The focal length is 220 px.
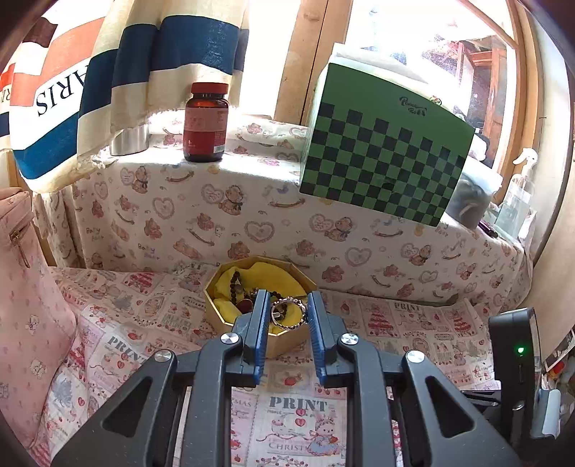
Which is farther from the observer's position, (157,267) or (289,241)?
(157,267)

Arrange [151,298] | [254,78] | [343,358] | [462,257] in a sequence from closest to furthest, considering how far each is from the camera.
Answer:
[343,358] < [151,298] < [462,257] < [254,78]

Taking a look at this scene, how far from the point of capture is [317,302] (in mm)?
107

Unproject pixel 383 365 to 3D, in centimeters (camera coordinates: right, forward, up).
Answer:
(3.7, 6.8, -4.8)

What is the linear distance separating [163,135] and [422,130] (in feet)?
1.214

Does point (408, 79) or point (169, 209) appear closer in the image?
point (408, 79)

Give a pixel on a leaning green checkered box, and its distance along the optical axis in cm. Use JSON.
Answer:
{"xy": [384, 154], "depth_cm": 18.5}

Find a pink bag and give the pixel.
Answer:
(21, 287)

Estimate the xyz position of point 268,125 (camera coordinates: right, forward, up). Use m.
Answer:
(-0.028, 0.315, 0.181)

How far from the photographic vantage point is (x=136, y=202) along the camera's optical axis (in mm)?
253

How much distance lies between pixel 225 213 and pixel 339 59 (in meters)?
0.219

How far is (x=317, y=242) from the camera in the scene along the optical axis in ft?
0.902

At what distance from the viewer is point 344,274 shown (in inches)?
11.88

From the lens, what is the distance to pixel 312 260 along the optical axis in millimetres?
291

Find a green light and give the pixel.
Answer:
(520, 350)

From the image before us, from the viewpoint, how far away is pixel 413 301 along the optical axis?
1.059 feet

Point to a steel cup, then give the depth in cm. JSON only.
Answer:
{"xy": [129, 142], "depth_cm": 25.1}

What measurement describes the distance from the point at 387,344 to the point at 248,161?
29.8cm

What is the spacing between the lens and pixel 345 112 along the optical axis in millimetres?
167

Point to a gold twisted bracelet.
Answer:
(292, 311)

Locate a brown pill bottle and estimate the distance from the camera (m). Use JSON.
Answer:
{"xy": [205, 121], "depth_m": 0.220}

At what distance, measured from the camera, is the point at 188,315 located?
226mm

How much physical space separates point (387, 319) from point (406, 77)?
313 millimetres
